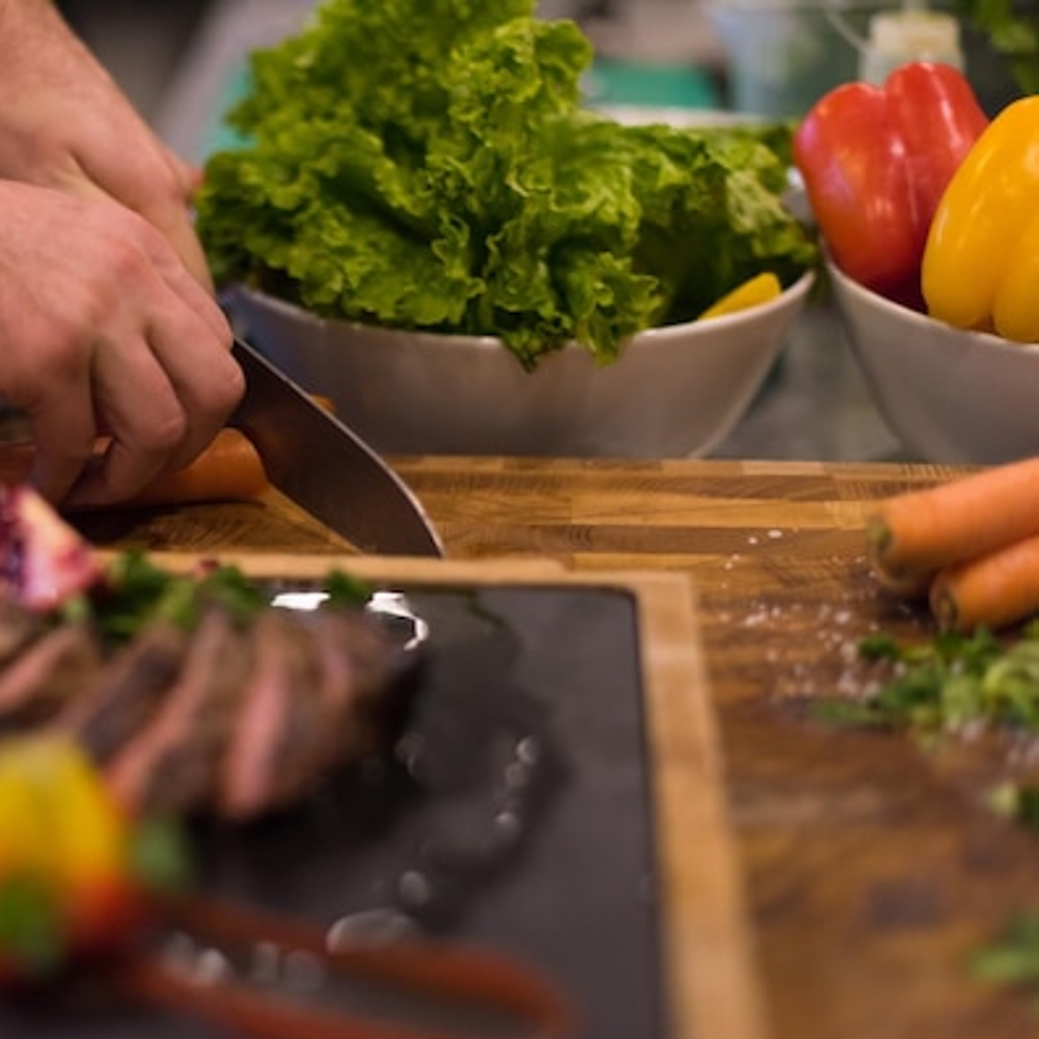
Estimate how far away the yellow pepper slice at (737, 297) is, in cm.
120.3
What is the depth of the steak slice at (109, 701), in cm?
88.1
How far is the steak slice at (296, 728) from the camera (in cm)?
88.5
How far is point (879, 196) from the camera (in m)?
1.218
